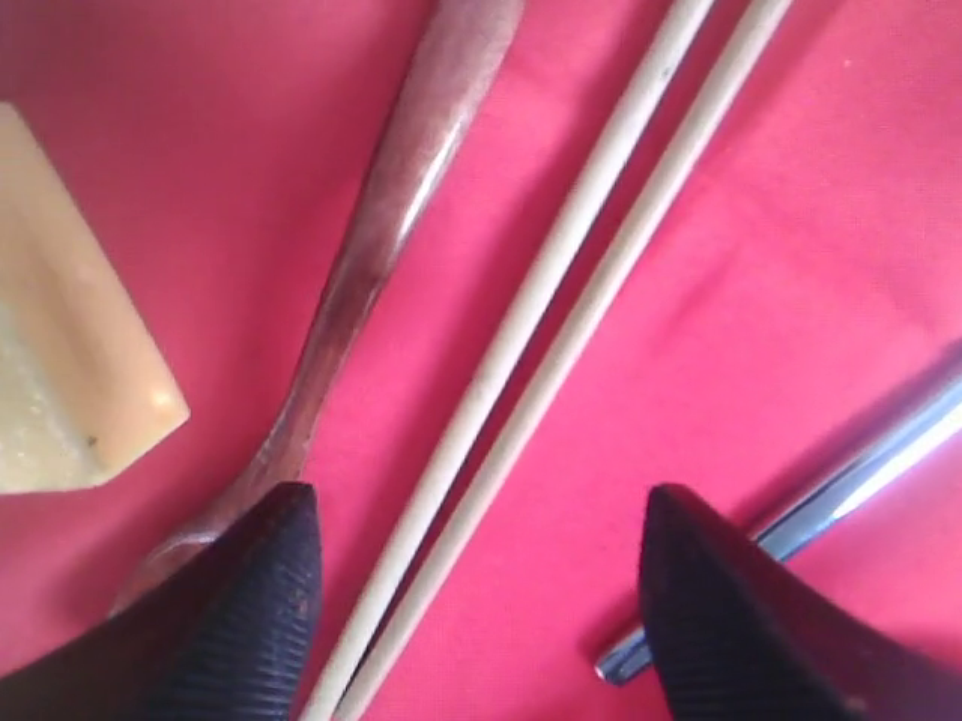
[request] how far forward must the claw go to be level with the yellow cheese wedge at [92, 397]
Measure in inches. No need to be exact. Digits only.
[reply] 1
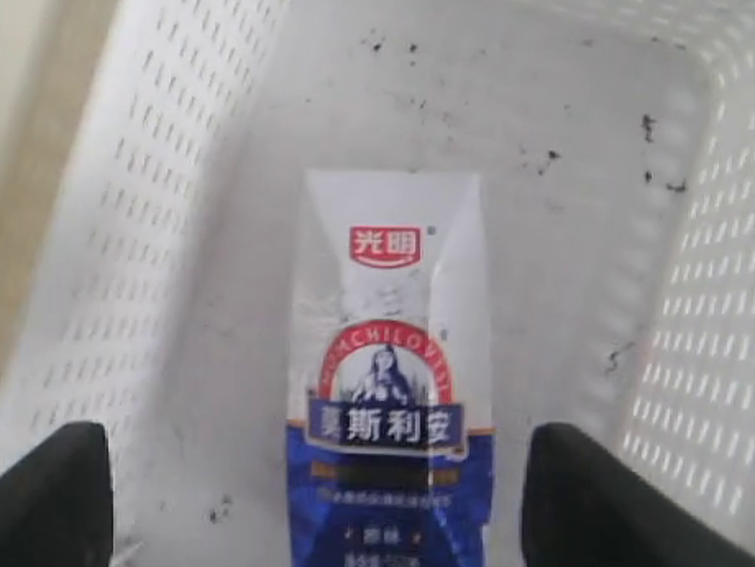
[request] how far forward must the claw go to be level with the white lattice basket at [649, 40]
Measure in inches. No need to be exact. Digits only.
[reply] 5
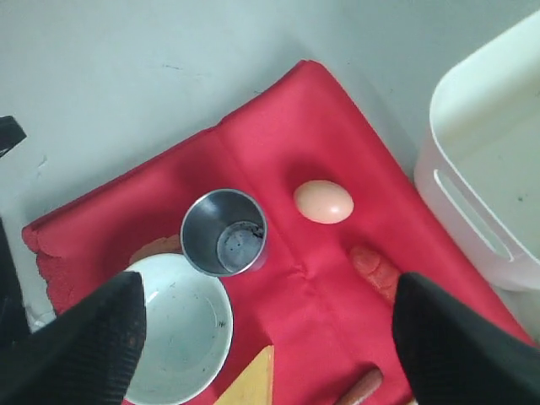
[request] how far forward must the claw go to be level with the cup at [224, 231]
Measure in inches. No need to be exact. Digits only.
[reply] 12
